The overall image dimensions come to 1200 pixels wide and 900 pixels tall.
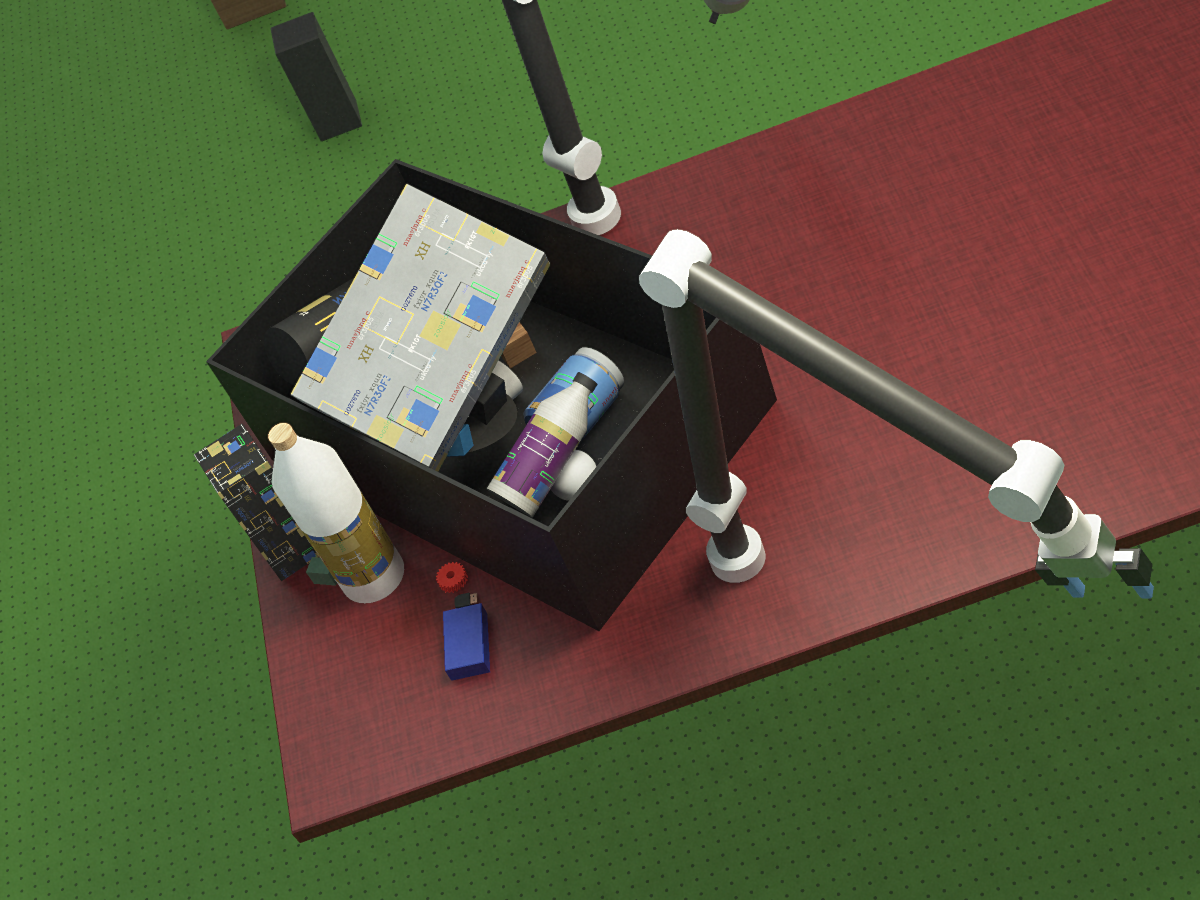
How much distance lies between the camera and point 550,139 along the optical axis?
2631 millimetres

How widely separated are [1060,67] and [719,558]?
0.944 m

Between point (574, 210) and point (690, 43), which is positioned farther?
point (690, 43)

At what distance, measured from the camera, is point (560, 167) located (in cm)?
263.0

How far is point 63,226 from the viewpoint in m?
4.508

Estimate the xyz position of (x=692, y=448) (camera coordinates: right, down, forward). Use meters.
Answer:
(0.104, -0.002, 2.097)

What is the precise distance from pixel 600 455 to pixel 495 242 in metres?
0.333

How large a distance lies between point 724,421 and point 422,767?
57.1 cm

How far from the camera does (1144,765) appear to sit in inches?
116.55

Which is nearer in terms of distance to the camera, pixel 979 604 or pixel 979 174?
pixel 979 174

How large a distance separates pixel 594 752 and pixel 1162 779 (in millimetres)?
945

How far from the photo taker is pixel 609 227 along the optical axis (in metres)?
2.713

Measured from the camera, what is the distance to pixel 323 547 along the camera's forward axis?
2329mm

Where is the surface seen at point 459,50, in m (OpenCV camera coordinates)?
(-0.340, -0.967, 4.513)

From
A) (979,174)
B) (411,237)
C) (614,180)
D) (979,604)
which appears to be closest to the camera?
(411,237)

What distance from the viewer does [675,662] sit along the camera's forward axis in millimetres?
2248

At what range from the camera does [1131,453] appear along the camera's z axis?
2.255 metres

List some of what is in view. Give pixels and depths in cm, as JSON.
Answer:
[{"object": "block", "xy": [466, 642], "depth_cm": 231.4}, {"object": "box", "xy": [421, 327], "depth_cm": 230.7}]
